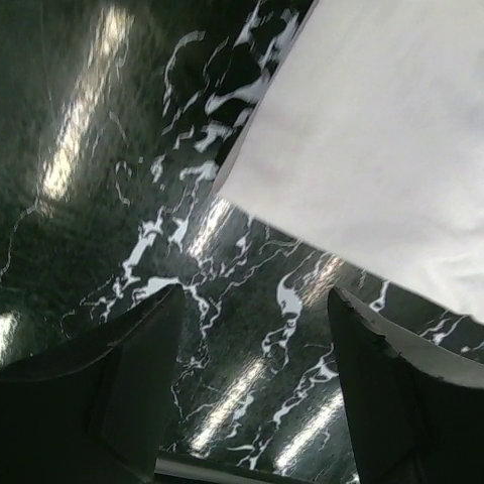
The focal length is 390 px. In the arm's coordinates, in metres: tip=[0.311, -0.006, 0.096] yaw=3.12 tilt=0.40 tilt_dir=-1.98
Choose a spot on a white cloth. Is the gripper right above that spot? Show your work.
White cloth: pixel (412, 140)
Spot straight below the gripper: (234, 210)
Offset right in the image ≈ 0.097 m
Offset up in the image ≈ 0.038 m
Image right, in the arm's axes = (cos(yaw), sin(yaw)) = (cos(3.12), sin(3.12)) = (-1.000, 0.022)
Image up, in the arm's axes = (-sin(yaw), cos(yaw)) = (-0.022, -1.000)
Move = offset right × image right + offset up × image up = 0.097 × (-1.000, 0.022) + 0.038 × (-0.022, -1.000) = (-0.098, -0.036) m
Goal = tip + move = (0.311, -0.006) + (-0.098, -0.036) = (0.213, -0.042) m
Distance to move = √((-0.098)² + (-0.036)²) = 0.104 m
Lined up (within 0.02 m)? 0.104 ≥ 0.02, so no
